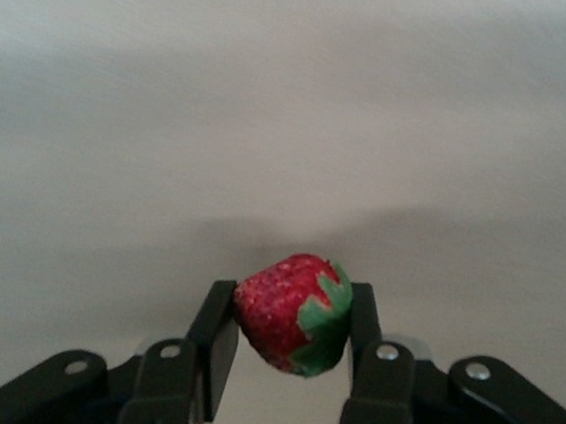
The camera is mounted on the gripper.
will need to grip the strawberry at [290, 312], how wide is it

0.030 m

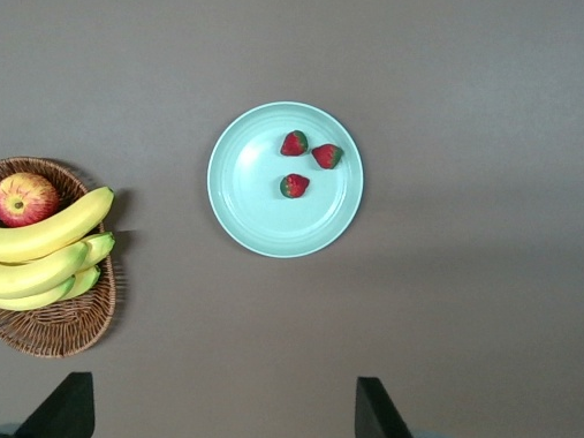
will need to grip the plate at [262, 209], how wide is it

0.200 m

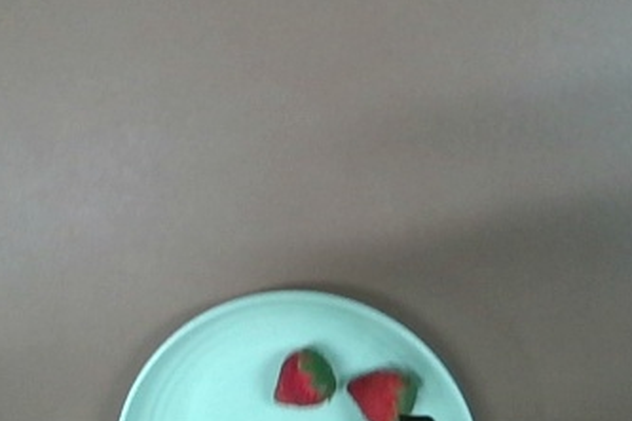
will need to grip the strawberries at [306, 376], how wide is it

0.030 m

